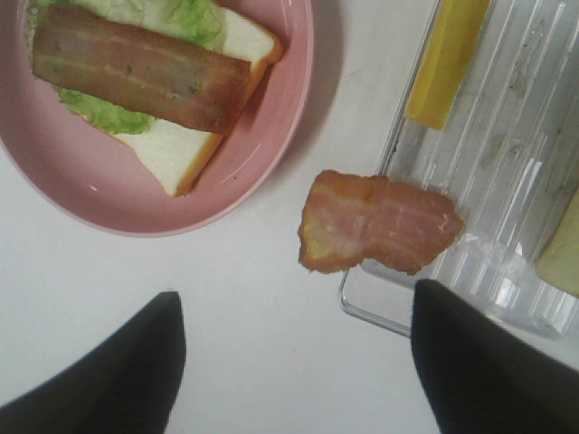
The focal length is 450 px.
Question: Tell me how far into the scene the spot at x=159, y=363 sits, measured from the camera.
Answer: Approximately 10.0 centimetres.

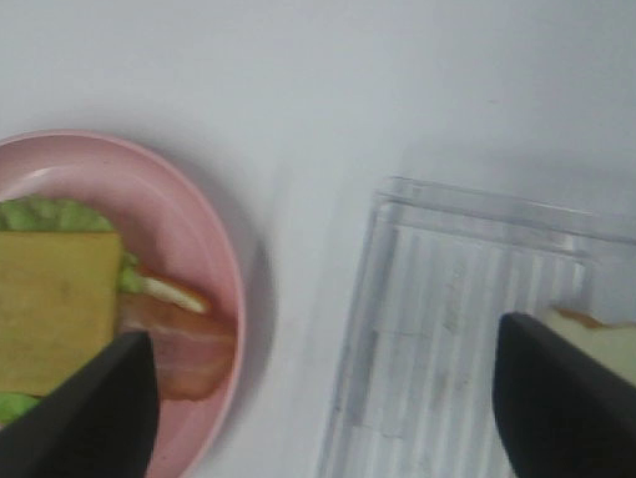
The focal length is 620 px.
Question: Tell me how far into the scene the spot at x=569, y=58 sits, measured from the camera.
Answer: Approximately 34.1 centimetres.

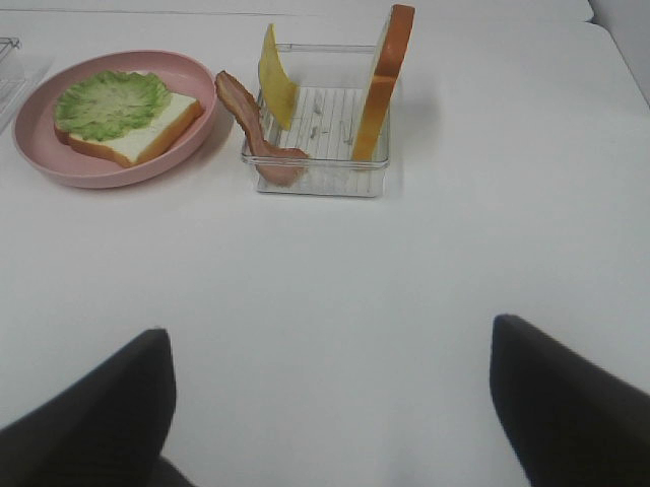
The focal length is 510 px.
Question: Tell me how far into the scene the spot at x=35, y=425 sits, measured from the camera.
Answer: Approximately 7.8 centimetres.

